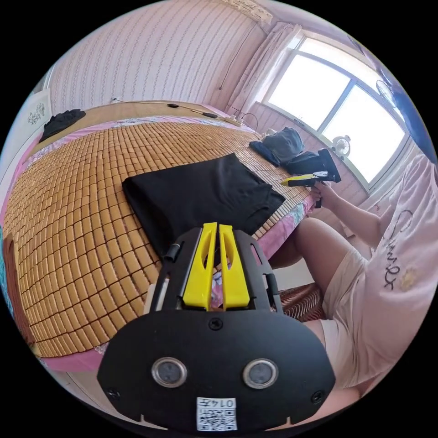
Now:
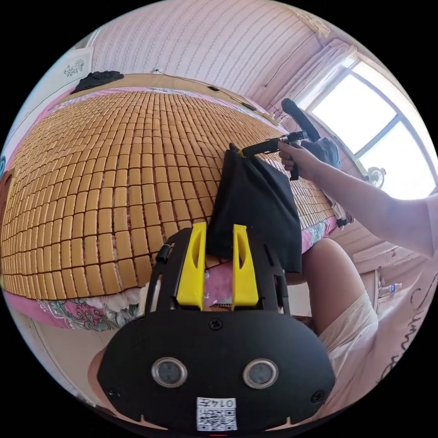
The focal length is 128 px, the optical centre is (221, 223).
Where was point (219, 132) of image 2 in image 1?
[195, 154]
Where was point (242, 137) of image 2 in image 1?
[215, 152]
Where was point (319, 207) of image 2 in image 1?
[294, 192]
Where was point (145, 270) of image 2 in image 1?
hidden
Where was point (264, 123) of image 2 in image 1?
[228, 129]
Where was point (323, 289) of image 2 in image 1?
[316, 257]
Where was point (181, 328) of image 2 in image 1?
on the gripper
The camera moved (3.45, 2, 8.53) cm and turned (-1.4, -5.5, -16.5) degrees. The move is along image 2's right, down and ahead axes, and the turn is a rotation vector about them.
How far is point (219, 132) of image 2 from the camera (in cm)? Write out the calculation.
Same point in image 1: (195, 154)
Lens distortion: too large to triangulate
Estimated depth ≈ 39.8 cm
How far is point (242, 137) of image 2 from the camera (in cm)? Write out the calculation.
Same point in image 1: (215, 152)
Lens distortion: too large to triangulate
Estimated depth ≈ 46.1 cm
